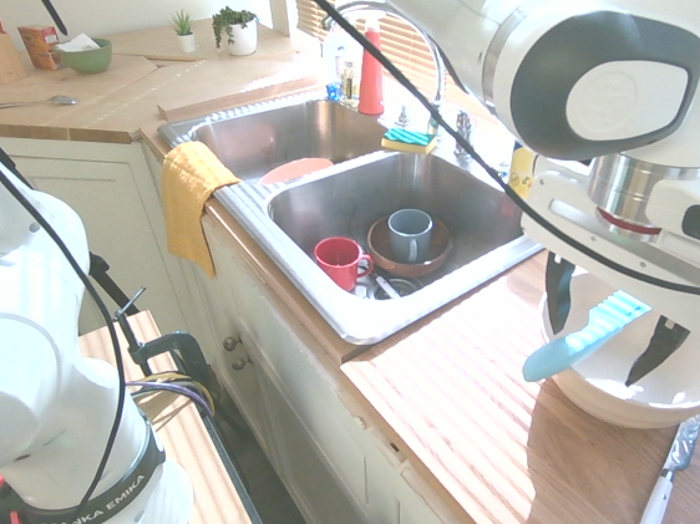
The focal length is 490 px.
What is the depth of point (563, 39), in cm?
25.2
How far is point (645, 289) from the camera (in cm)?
38.0
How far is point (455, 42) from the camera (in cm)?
35.1
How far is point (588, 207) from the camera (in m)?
0.401
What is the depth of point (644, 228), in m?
0.355
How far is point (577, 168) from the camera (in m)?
0.411
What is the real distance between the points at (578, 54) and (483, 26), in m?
0.085
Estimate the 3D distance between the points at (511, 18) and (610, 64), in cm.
6.8
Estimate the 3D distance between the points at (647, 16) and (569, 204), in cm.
18.5
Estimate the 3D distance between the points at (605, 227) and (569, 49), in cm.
18.7
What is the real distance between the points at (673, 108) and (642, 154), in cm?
5.4
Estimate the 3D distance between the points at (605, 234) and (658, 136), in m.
0.122
